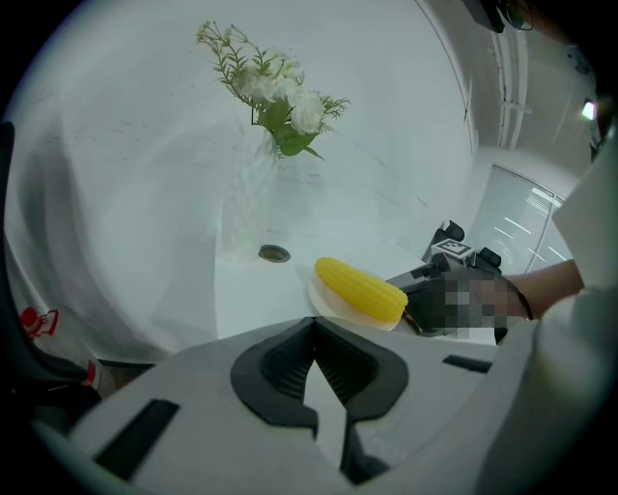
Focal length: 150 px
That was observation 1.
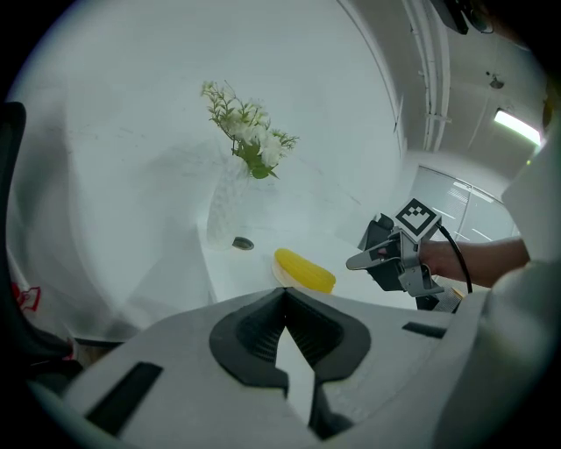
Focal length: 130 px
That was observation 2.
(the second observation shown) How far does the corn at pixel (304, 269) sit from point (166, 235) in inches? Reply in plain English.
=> 15.6 inches or so.
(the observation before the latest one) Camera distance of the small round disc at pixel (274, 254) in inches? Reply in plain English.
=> Looks like 11.5 inches.
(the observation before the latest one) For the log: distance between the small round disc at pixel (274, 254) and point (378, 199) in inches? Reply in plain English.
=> They're about 18.4 inches apart.
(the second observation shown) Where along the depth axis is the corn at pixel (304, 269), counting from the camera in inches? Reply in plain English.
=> I'd estimate 11.0 inches.
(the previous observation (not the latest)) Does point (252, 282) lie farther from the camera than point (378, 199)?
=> no
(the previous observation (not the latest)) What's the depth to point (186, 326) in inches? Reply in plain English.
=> That's 15.0 inches.
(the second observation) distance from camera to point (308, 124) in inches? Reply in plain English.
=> The camera is 17.6 inches from point (308, 124).
